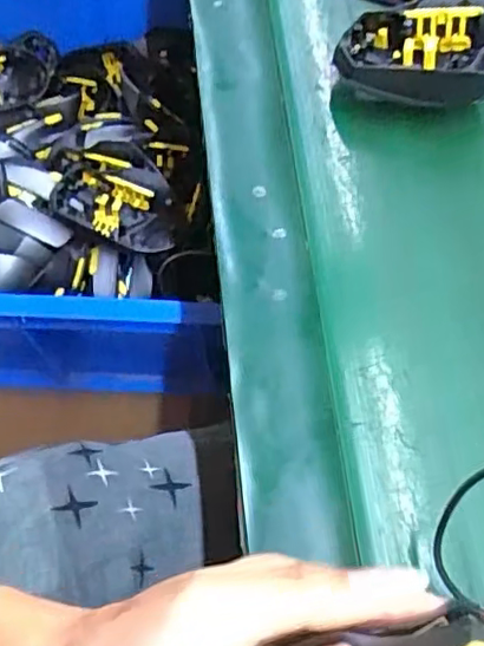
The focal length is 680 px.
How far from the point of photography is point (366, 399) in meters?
0.347

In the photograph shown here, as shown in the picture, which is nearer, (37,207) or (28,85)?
(37,207)

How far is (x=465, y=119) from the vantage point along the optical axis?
0.399 metres

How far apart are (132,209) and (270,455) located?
0.352 metres

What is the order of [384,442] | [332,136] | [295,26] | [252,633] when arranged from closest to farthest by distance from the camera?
[252,633] < [384,442] < [332,136] < [295,26]

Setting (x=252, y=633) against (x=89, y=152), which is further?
(x=89, y=152)

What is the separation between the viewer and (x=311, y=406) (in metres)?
0.344

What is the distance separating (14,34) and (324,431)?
707 mm

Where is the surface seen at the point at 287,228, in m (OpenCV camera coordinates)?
(0.026, -0.053, 0.390)

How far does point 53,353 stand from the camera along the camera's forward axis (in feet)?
2.240

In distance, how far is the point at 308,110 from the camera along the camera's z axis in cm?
43.2

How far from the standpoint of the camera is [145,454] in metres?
0.478

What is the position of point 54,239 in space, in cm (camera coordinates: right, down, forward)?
(-16.5, -7.3, 61.0)

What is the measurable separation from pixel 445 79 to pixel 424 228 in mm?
83

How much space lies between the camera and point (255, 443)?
34.0cm

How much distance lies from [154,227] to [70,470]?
10.12 inches

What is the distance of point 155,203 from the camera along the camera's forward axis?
617mm

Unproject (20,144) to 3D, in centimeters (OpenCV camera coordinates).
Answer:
(-22.1, -17.8, 69.8)

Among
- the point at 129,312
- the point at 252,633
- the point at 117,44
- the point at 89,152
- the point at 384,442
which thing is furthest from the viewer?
the point at 117,44

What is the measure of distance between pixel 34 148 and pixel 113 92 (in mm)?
163

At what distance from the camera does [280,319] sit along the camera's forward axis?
0.369m

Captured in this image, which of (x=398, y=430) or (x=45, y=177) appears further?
(x=45, y=177)

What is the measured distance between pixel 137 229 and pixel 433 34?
30.7 cm
